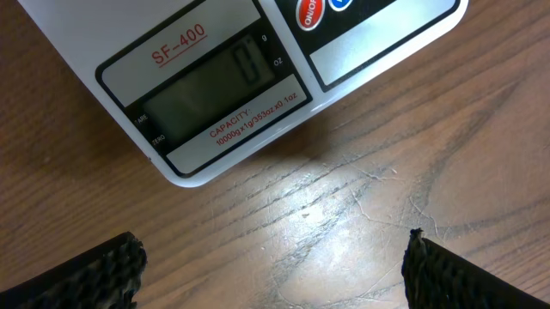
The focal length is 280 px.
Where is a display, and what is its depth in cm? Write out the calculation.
Location: (199, 99)
Edges: (158, 126), (263, 56)
Size in pixels = √((263 - 158)² + (126 - 56)²) = 126 px
Physical size ≈ 5.2 cm
Depth = focal length × physical size / size in pixels = 280 × 5.2 / 126 = 11.6 cm
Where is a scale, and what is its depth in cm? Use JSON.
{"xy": [209, 72], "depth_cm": 11.1}
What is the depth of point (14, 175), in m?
0.13
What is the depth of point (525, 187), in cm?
15.7
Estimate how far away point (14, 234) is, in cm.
14.2
